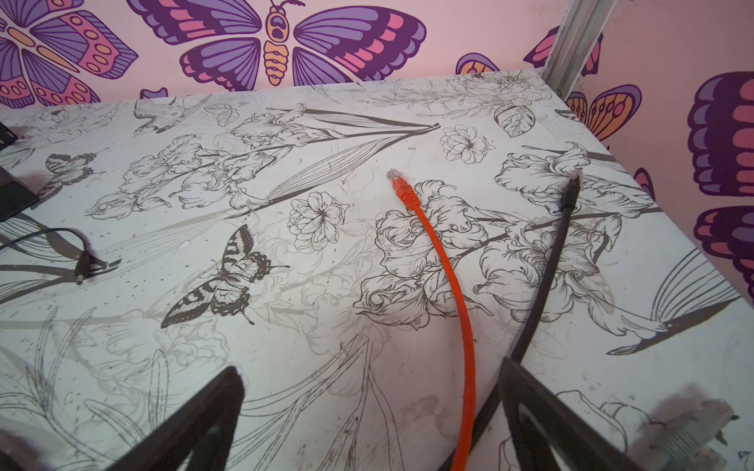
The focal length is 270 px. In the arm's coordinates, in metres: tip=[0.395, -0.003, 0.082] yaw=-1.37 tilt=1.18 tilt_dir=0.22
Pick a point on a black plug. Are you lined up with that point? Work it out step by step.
Black plug: at (82, 265)
Where the gripper would land if it went straight down: (375, 415)
Gap right in the image ≈ -0.238 m
Gap up in the image ≈ 0.100 m
Image right, in the arm's axes = (cos(yaw), sin(yaw)) = (cos(-1.37), sin(-1.37)) = (0.199, -0.980)
Image up, in the arm's axes = (-sin(yaw), cos(yaw)) = (0.980, 0.199)
Move = gap right × image right + gap up × image up = -0.238 × (0.199, -0.980) + 0.100 × (0.980, 0.199) = (0.051, 0.253) m
Target = tip + move = (0.395, -0.003) + (0.051, 0.253) = (0.446, 0.250) m
Distance to move = √(0.051² + 0.253²) = 0.258 m
Lined up (within 0.02 m)? 0.258 ≥ 0.02, so no
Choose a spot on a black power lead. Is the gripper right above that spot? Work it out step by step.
Black power lead: at (571, 190)
Where the gripper would land if it went straight down: (375, 415)
Gap right in the image ≈ 0.176 m
Gap up in the image ≈ 0.150 m
Image right, in the arm's axes = (cos(yaw), sin(yaw)) = (cos(-1.37), sin(-1.37)) = (0.199, -0.980)
Image up, in the arm's axes = (-sin(yaw), cos(yaw)) = (0.980, 0.199)
Move = gap right × image right + gap up × image up = 0.176 × (0.199, -0.980) + 0.150 × (0.980, 0.199) = (0.182, -0.143) m
Target = tip + move = (0.395, -0.003) + (0.182, -0.143) = (0.577, -0.146) m
Distance to move = √(0.182² + (-0.143)²) = 0.231 m
Lined up (within 0.02 m)? 0.231 ≥ 0.02, so no
